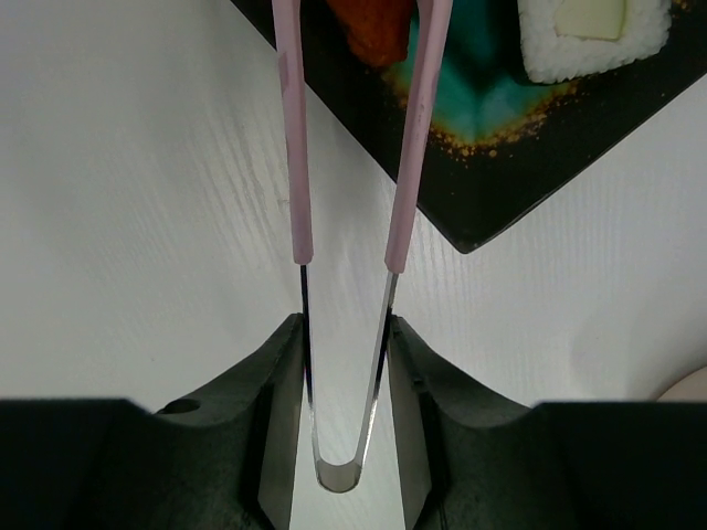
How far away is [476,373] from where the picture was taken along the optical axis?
23.3 centimetres

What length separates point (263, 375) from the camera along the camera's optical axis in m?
0.090

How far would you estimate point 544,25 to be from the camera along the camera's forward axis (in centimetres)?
12.5

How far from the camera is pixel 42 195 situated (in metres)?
0.183

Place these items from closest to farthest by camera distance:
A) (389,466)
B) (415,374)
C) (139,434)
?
(139,434), (415,374), (389,466)

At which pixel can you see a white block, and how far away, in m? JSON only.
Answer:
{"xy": [594, 31], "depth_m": 0.124}

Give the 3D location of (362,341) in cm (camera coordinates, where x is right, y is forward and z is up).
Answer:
(0.4, 22.2, -3.7)

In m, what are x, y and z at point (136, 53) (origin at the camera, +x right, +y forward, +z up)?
(-0.081, 0.158, 0.080)

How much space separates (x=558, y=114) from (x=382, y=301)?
0.109 m

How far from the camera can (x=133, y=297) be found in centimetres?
20.8

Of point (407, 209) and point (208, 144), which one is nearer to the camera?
point (407, 209)

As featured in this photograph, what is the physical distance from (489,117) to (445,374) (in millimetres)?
106

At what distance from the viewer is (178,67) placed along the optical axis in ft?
0.526

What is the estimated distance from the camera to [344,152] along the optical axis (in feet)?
0.579

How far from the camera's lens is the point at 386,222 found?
0.626 feet

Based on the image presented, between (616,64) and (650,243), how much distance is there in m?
0.104

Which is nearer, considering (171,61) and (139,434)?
(139,434)

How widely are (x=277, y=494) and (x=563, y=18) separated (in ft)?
0.479
